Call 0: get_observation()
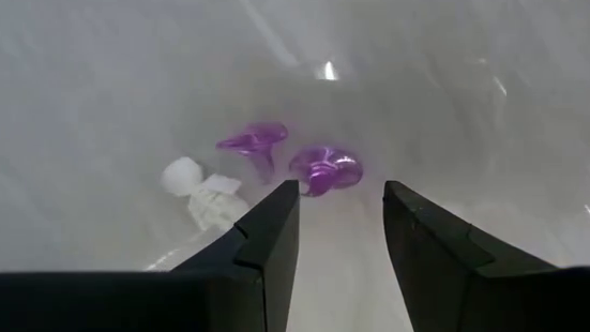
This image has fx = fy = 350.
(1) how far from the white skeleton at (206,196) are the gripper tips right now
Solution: 2.0 inches
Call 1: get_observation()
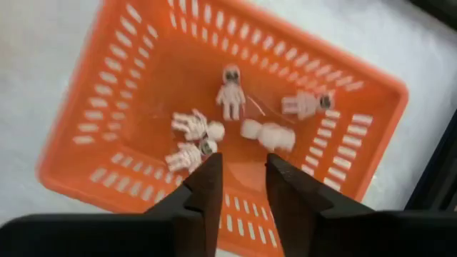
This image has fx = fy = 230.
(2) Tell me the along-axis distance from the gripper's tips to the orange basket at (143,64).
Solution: 2.2 inches
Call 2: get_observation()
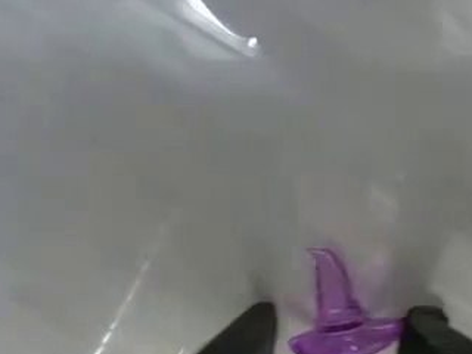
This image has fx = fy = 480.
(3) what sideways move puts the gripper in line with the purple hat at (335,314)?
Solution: 0.1 inches left
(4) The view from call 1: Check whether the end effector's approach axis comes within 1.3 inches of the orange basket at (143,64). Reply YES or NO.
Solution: NO
